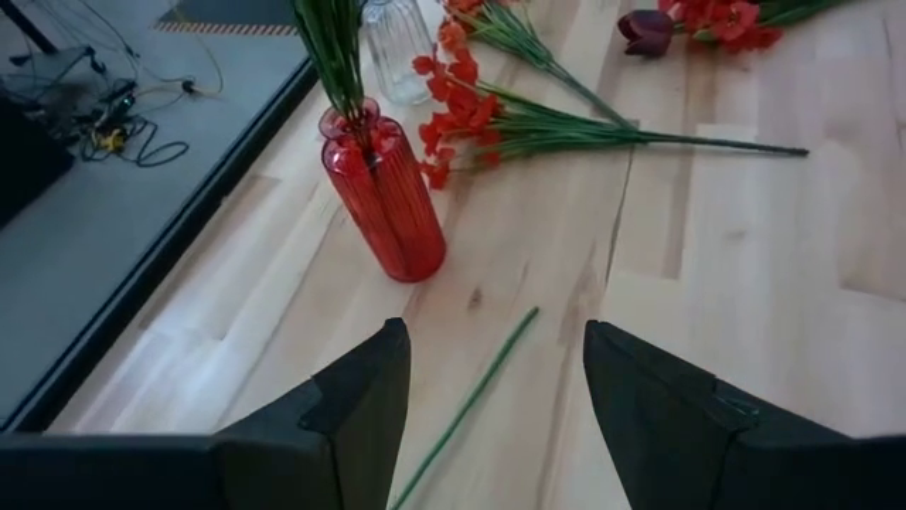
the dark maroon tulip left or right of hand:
right
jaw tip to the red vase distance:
18.2 cm
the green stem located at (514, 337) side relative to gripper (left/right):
right
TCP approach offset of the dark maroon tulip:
36.8 cm
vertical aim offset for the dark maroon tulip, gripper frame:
up 11.4 cm
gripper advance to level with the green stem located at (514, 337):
16.6 cm
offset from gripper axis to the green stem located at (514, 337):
right 2.7 cm; down 9.4 cm
